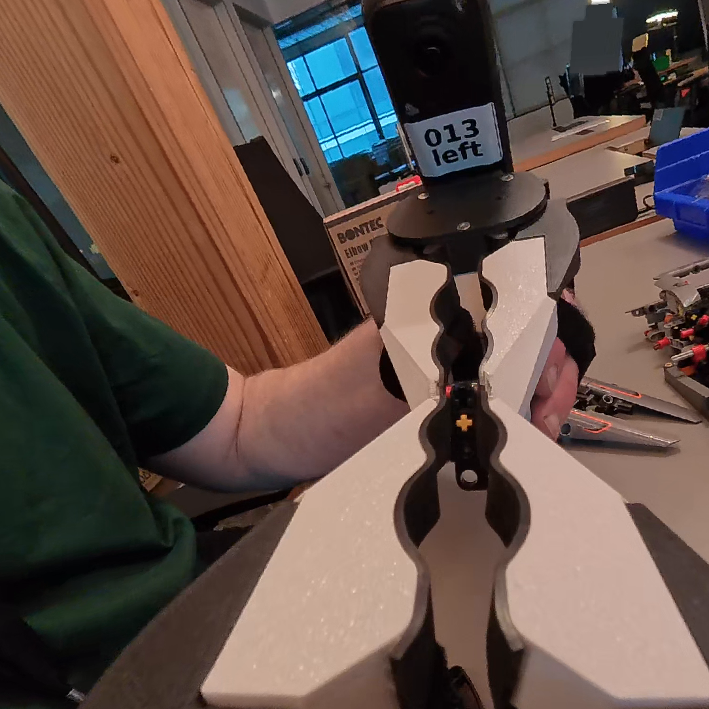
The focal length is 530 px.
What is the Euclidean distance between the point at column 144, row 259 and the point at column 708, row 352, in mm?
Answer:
712 millimetres
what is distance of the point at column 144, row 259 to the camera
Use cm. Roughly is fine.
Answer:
81 centimetres
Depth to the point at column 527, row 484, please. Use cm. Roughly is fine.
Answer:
9 centimetres
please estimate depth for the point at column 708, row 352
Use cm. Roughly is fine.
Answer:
34 centimetres
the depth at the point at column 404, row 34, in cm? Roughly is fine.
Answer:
22 centimetres
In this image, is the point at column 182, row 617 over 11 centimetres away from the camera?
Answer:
no
